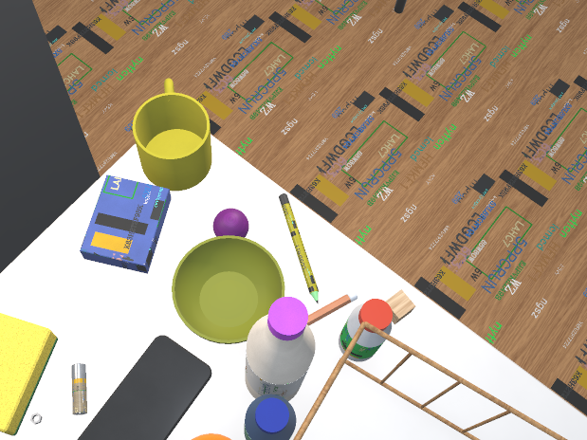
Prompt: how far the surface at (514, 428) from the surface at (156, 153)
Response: 49.7cm

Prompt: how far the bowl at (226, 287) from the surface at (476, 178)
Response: 129.1cm

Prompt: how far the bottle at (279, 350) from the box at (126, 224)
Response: 28.2cm

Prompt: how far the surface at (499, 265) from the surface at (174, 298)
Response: 127.7cm

